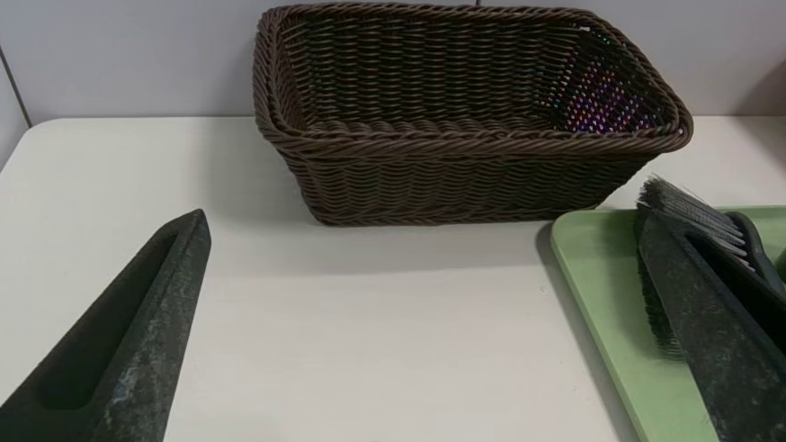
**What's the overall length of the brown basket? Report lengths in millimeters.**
292

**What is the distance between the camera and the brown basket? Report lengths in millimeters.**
541

